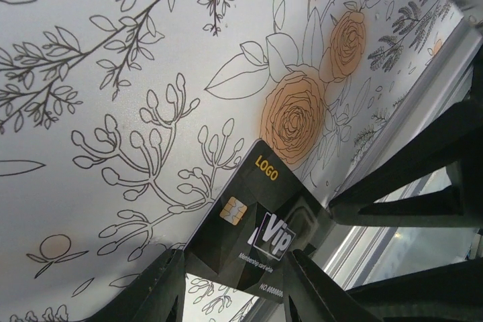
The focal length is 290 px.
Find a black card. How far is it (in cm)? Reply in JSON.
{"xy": [266, 221], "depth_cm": 12.2}
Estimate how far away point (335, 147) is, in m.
0.140
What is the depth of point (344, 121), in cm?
13.8
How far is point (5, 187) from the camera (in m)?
0.060
